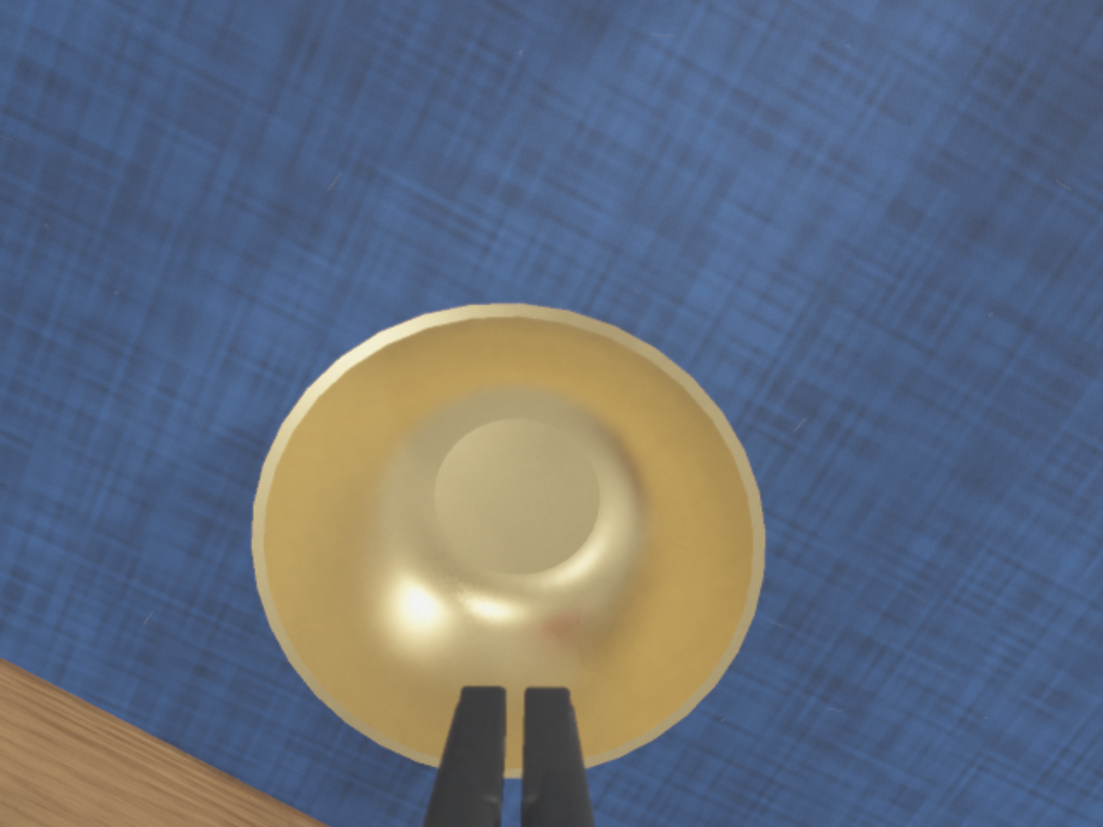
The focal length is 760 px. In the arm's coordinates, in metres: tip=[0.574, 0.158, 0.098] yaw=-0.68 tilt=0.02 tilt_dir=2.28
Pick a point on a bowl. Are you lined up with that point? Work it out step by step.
Bowl: pixel (507, 529)
Where the gripper would land: (535, 481)
Gap right in the picture ≈ -0.009 m
Gap up in the picture ≈ -0.016 m
Picture right, in the arm's axes = (cos(yaw), sin(yaw)) = (cos(-0.68), sin(-0.68)) = (0.778, -0.629)
Picture up, in the arm's axes = (-sin(yaw), cos(yaw)) = (0.629, 0.778)
Move = gap right × picture right + gap up × picture up = -0.009 × (0.778, -0.629) + (-0.016) × (0.629, 0.778) = (-0.017, -0.007) m
Goal = tip + move = (0.574, 0.158) + (-0.017, -0.007) = (0.557, 0.151) m
Distance to move = √((-0.017)² + (-0.007)²) = 0.018 m
Lined up (within 0.02 m)? 0.018 < 0.02, so yes
